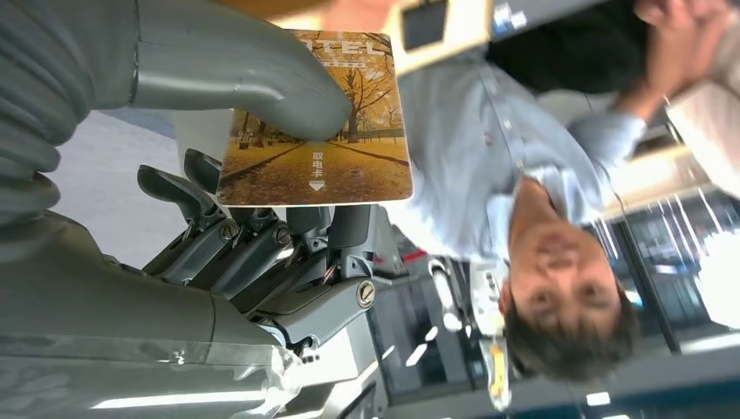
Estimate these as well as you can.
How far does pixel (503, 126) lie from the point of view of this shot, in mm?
479 mm.

